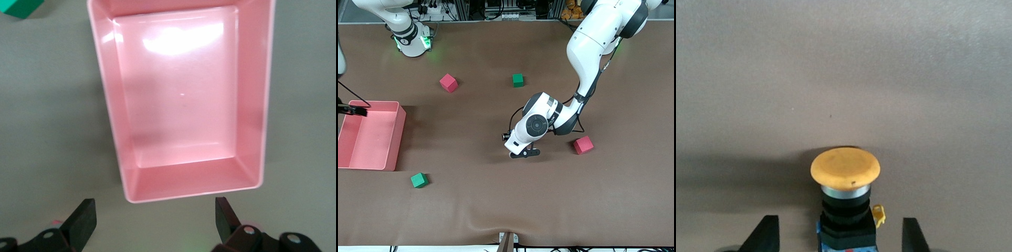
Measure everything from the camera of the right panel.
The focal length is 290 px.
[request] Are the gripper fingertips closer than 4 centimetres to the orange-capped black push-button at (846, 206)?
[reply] yes
